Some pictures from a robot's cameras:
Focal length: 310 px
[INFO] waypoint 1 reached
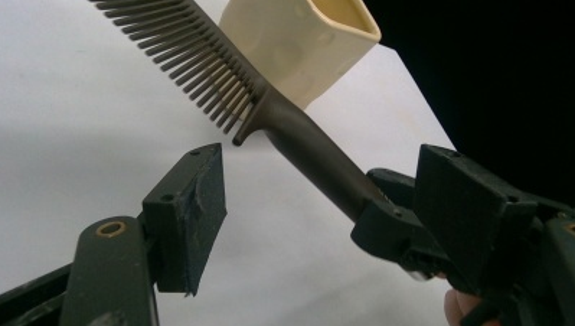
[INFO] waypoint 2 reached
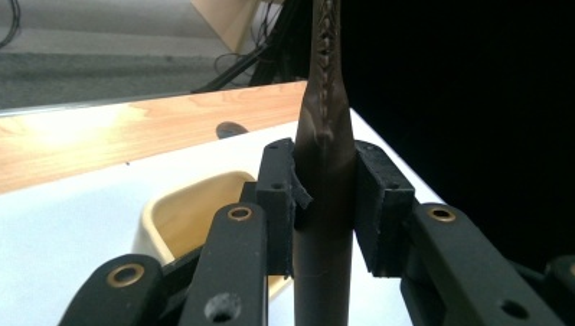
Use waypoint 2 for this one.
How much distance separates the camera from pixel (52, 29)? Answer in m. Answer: Approximately 1.333 m
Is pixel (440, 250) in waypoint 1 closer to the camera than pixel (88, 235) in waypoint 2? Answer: Yes
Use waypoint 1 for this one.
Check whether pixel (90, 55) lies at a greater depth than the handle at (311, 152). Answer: Yes
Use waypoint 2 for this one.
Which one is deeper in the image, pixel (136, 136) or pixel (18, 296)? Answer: Pixel (136, 136)
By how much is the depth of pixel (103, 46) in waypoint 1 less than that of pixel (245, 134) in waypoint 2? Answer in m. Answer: 0.195 m
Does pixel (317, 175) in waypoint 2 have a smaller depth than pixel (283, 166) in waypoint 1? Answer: Yes
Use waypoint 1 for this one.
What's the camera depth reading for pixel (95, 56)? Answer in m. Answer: Approximately 0.206 m
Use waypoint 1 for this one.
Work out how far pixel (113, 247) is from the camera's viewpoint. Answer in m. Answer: Approximately 0.061 m
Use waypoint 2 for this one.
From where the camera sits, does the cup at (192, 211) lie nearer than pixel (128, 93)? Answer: Yes
